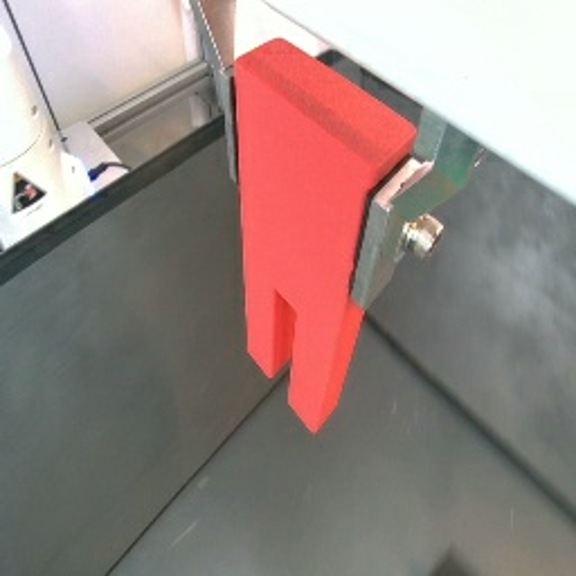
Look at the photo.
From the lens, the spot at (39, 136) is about 40.0 cm away.
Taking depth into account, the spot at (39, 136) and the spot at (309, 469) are 41.3 cm apart.
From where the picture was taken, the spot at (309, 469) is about 36.9 cm away.
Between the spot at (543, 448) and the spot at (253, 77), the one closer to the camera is the spot at (253, 77).
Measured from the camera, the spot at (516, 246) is 37.2 cm away.
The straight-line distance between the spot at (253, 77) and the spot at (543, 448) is 39.9 cm.
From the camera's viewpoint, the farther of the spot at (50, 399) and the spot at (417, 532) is the spot at (417, 532).
